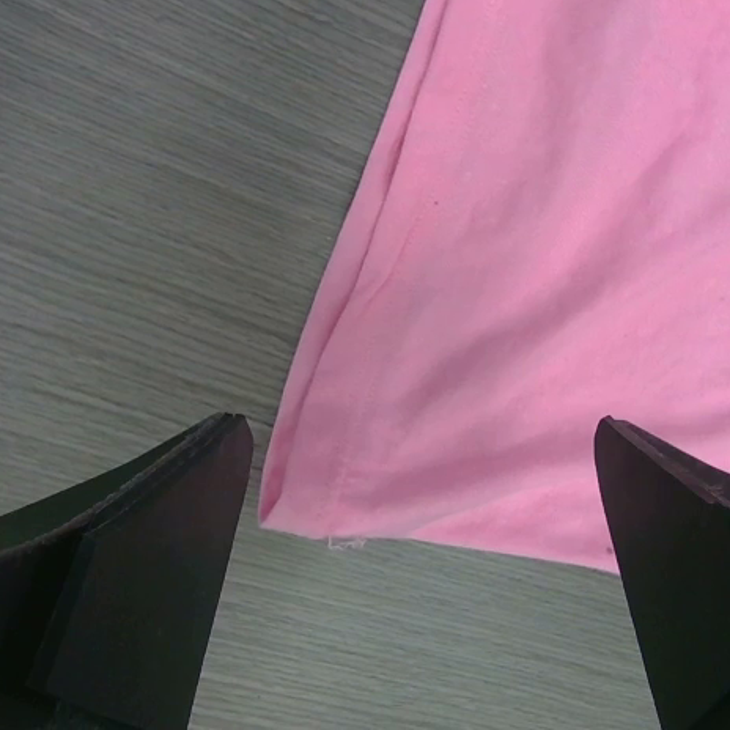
**What lateral offset separates the pink cloth at x=645, y=203 from the gripper's fingertips?
Options: left: 87 millimetres | right: 87 millimetres**
right: 87 millimetres

**How far in front of the end effector tip, along its axis, is the pink cloth at x=645, y=203?
Options: 81 millimetres | 55 millimetres | 119 millimetres**
119 millimetres

